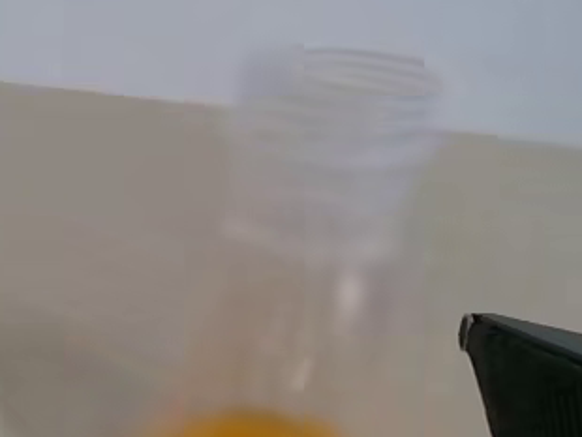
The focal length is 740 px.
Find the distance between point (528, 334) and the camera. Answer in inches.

3.5 inches

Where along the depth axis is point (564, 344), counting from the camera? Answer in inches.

3.3 inches

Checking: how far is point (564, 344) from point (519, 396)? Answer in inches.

0.4 inches

